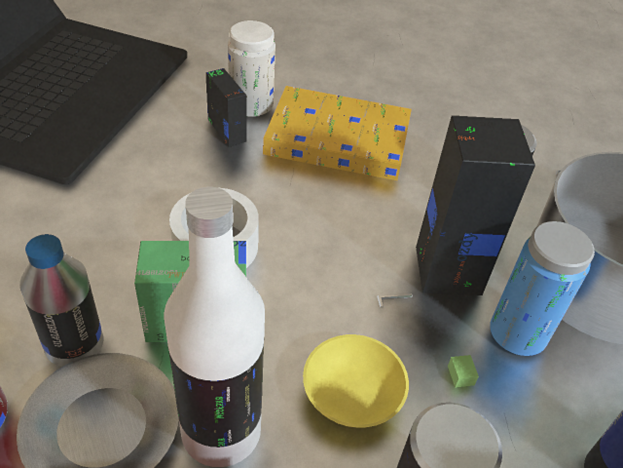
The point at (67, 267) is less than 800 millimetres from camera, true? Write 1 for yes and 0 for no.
1
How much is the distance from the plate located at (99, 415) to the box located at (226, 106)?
432 millimetres.
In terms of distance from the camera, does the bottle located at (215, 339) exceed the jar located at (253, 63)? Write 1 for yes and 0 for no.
0
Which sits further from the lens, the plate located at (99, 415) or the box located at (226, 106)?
The box.
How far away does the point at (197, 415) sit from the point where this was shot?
558 millimetres.
